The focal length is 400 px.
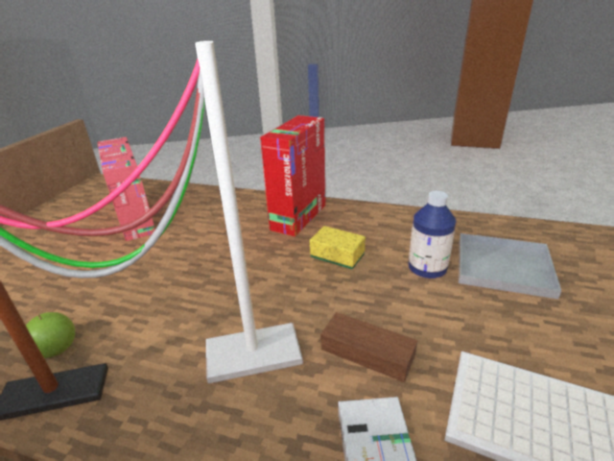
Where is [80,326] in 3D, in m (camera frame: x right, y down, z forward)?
(-0.358, 0.151, 0.634)

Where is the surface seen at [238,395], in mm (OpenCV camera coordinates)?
(-88, 211, 516)

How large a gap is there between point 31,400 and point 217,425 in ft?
0.788

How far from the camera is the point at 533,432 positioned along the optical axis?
441 mm

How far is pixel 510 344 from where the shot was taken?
56.9 cm

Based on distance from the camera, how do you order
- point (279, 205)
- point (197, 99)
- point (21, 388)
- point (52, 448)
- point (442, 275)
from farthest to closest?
point (279, 205) > point (442, 275) > point (21, 388) > point (52, 448) > point (197, 99)

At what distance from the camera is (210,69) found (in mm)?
364

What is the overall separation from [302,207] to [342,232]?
4.61 inches

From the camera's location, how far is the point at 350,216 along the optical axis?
895mm

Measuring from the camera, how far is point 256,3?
7.273ft

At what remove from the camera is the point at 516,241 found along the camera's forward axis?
758mm

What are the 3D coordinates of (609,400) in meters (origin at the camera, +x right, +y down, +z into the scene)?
(0.355, 0.199, 0.471)

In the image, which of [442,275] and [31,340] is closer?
[31,340]

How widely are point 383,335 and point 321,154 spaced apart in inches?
17.44

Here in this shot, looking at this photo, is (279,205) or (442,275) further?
(279,205)

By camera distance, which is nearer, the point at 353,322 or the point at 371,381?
the point at 371,381

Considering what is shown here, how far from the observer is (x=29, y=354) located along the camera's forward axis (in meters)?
0.477

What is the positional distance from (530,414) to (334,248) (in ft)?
1.248

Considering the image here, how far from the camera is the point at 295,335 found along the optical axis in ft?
1.906

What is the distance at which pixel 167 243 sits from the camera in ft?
2.723

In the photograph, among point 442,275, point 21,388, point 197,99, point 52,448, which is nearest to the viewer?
point 197,99

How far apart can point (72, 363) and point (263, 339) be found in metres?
0.273

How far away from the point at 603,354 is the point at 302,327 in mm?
417
